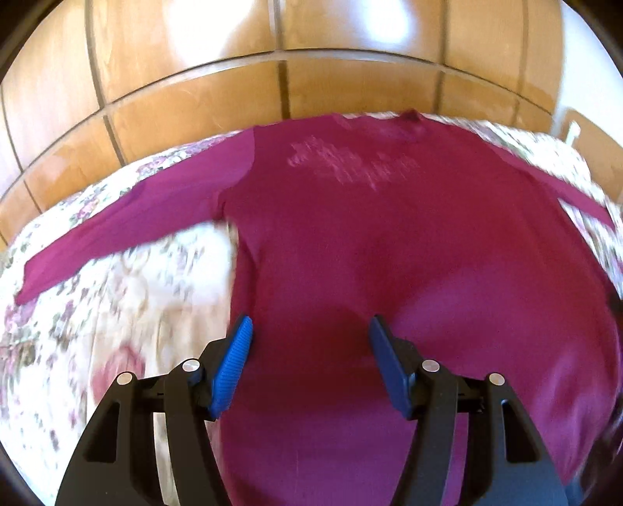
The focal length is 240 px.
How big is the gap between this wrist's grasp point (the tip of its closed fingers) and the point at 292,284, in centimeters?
2.5

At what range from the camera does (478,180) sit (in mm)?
209

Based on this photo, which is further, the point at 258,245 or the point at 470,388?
the point at 258,245

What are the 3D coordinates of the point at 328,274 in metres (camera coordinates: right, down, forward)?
(0.009, 0.008, 0.141)

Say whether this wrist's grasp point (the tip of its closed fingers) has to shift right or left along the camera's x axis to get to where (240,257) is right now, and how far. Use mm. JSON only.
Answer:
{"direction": "left", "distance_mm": 49}

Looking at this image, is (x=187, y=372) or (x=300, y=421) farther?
(x=300, y=421)

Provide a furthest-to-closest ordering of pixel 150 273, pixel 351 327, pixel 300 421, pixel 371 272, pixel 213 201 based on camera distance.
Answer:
1. pixel 213 201
2. pixel 150 273
3. pixel 371 272
4. pixel 351 327
5. pixel 300 421

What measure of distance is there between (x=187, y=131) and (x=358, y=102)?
1.192 feet

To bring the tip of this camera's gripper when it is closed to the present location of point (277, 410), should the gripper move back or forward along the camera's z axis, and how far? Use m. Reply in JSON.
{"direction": "back", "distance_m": 0.034}

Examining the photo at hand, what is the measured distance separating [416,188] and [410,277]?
101 millimetres

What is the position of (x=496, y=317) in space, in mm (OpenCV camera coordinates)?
(117, 36, 116)

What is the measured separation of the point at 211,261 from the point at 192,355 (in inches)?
2.93

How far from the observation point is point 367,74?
38.1 cm

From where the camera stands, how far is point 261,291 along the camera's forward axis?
13.8 centimetres

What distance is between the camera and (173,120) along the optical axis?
36.0 centimetres

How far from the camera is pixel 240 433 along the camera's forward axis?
0.292 ft

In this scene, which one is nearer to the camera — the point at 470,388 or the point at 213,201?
the point at 470,388

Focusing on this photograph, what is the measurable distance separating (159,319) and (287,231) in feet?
0.358

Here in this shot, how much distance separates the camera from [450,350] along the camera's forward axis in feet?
0.357

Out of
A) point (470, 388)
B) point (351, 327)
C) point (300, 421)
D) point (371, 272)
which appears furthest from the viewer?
point (371, 272)

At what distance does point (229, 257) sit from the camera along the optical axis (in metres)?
0.171

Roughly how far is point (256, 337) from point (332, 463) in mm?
76

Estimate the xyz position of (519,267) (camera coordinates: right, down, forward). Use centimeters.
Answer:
(16.2, 0.5, 13.6)

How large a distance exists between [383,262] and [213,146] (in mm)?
258

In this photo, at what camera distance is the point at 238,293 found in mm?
141

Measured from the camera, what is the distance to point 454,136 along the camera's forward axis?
0.924ft

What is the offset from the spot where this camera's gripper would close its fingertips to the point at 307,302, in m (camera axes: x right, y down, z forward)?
(-0.002, -0.012, 0.000)
